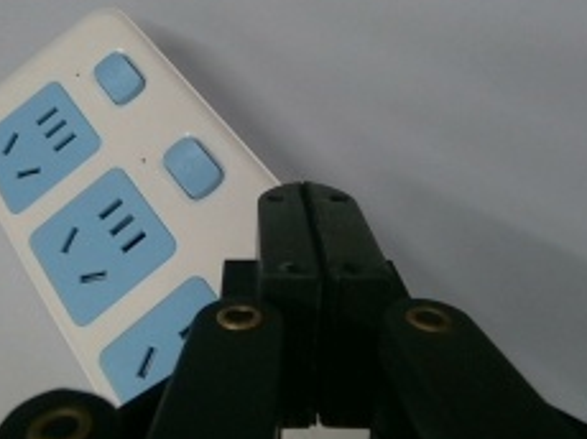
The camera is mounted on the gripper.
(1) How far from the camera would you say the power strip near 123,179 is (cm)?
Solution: 15.9cm from the camera.
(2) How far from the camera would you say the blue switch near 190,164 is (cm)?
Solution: 15.4cm from the camera.
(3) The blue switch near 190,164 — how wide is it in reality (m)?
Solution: Roughly 0.012m.
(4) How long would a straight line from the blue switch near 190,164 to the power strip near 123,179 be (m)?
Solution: Just about 0.020m.
